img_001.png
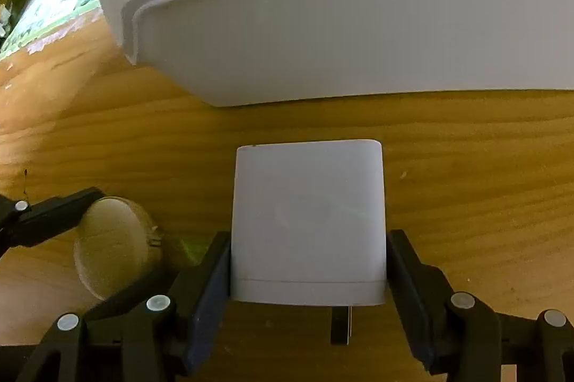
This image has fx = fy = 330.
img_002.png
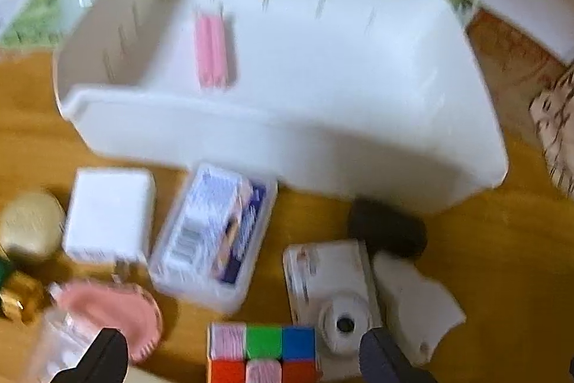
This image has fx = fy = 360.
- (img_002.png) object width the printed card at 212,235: 1.8 inches
